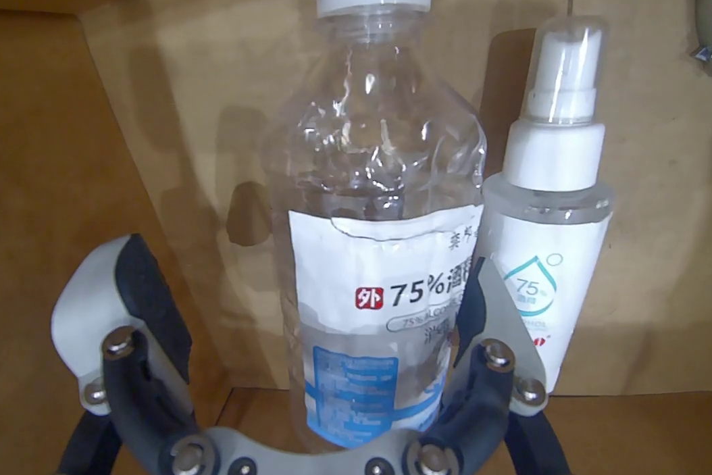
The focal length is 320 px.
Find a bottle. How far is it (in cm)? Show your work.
Location: (373, 156)
Endpoints: (268, 186), (483, 161)
Apparent size = sqrt((483 - 268)**2 + (186 - 161)**2) = 216 px
True size ~ 5.6 cm
Distance from the camera = focal length * true size / apparent size = 320 * 5.6 / 216 = 8.3 cm
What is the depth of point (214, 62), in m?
0.122
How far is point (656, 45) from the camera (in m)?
0.093
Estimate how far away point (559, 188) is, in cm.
9.3
